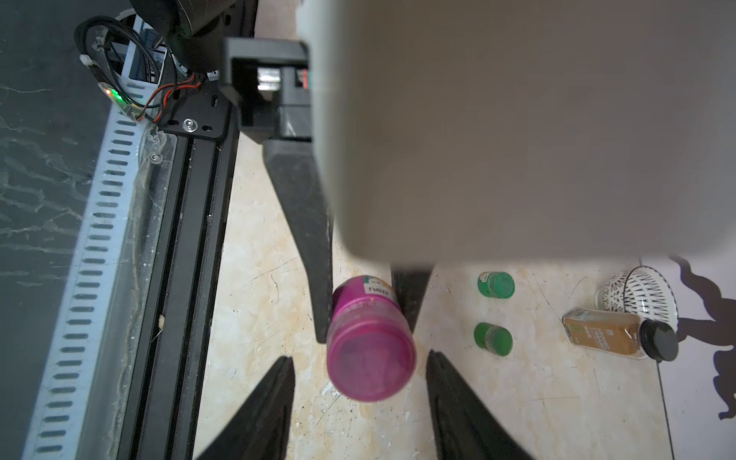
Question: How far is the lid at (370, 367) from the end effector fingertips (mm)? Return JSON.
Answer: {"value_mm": 4}

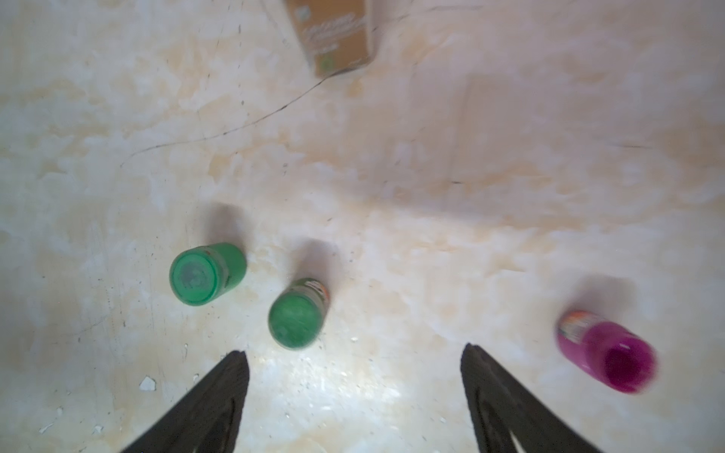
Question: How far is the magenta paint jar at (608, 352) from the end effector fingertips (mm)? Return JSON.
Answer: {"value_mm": 164}

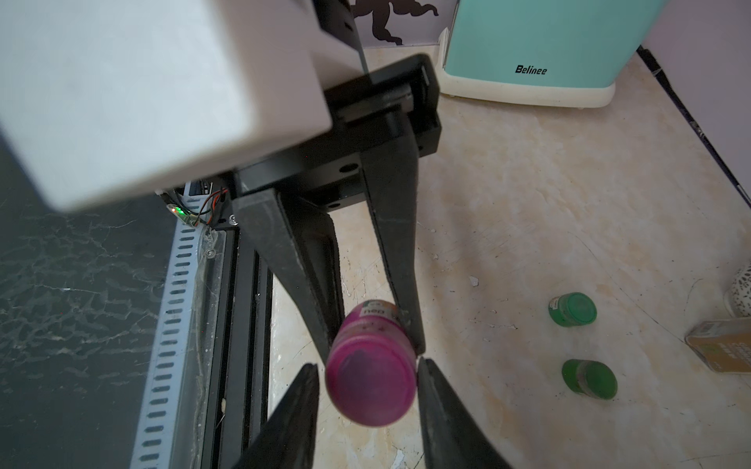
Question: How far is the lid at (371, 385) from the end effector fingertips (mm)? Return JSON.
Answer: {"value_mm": 3}

